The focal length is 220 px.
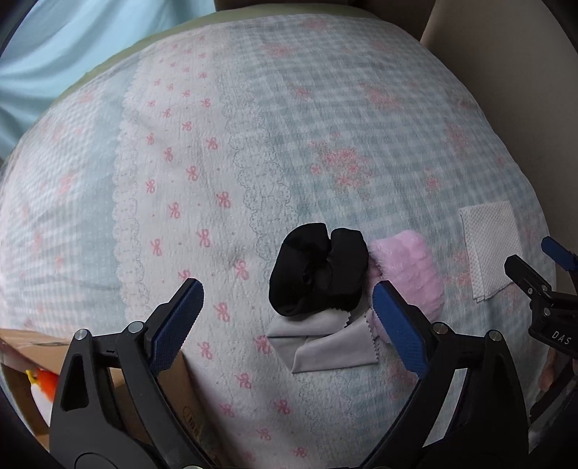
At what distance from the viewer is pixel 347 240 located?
139 mm

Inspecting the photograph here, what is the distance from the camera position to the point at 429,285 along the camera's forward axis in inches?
4.90

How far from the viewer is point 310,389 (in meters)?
0.14

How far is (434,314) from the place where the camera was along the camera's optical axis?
12.2 centimetres

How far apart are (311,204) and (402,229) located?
0.272 feet

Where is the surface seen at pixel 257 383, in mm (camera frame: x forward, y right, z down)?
(141, -25, 129)

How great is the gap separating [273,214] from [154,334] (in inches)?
5.18

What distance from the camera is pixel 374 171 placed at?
0.625 feet

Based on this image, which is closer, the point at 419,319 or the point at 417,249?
the point at 419,319

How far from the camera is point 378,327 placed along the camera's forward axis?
136 millimetres

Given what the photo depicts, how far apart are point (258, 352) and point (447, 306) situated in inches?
6.62

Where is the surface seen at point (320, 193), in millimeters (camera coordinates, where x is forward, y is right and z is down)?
(185, 26, -23)

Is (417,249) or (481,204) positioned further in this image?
(481,204)

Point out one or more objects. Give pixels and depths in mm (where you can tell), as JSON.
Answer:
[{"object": "folded grey cloth", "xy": [327, 345], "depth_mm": 140}, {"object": "cardboard box", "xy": [32, 364]}, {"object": "checked bedspread", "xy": [325, 126], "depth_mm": 205}, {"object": "fluffy pink roll", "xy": [408, 269], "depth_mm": 127}]

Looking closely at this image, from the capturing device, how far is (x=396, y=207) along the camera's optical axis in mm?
180

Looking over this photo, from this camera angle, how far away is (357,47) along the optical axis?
252 millimetres

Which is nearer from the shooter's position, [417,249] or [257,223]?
[417,249]

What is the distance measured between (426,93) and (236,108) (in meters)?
0.25
